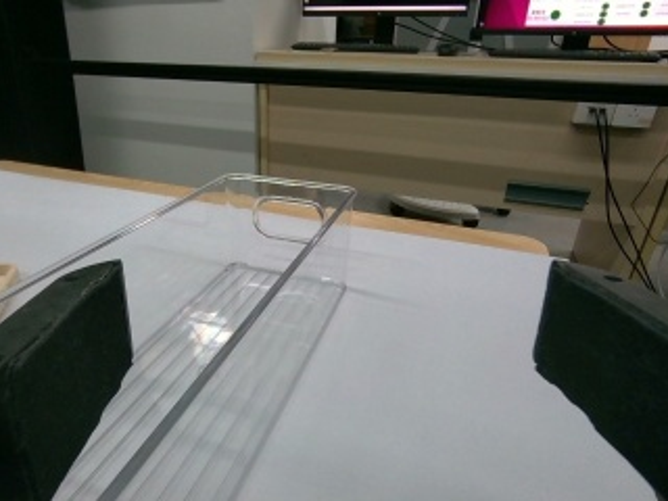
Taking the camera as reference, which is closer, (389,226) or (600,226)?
(389,226)

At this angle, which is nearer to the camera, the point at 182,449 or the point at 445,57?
the point at 182,449

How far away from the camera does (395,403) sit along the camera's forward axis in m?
0.225

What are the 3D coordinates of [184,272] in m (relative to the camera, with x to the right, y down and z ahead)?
(-0.097, 0.014, 0.287)

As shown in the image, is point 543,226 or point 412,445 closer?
point 412,445

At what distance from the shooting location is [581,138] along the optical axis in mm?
1287

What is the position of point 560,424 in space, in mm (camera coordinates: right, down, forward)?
(105, 81, 221)

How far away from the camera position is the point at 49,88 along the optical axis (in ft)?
4.588

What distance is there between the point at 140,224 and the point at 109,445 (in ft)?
0.359

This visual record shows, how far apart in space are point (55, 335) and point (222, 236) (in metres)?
0.268

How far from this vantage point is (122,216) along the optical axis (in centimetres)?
43.6

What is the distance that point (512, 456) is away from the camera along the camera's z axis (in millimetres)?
202

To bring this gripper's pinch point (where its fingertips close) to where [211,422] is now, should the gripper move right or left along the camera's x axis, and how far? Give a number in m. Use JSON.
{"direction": "left", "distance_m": 0.040}

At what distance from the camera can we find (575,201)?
53.57 inches

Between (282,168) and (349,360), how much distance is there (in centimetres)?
140.5

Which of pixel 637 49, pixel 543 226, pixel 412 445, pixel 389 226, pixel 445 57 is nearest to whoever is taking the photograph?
pixel 412 445

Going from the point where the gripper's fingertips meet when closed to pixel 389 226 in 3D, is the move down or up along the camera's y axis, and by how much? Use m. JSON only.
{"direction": "up", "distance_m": 0.032}

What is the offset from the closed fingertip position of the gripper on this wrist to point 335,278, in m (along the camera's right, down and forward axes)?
(0.002, 0.012, 0.178)

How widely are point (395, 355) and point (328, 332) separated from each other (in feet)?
0.138

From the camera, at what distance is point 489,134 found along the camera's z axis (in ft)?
4.440

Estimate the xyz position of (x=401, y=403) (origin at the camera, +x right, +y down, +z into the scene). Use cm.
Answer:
(3.3, 7.5, 22.6)

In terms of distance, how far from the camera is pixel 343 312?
0.299m

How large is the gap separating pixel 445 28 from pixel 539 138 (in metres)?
0.734

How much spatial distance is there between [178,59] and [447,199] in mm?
1005

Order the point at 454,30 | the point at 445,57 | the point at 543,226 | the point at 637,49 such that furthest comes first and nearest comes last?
the point at 543,226
the point at 454,30
the point at 637,49
the point at 445,57

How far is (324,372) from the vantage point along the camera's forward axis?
0.796 ft

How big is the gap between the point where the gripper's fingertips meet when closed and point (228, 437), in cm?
9.3
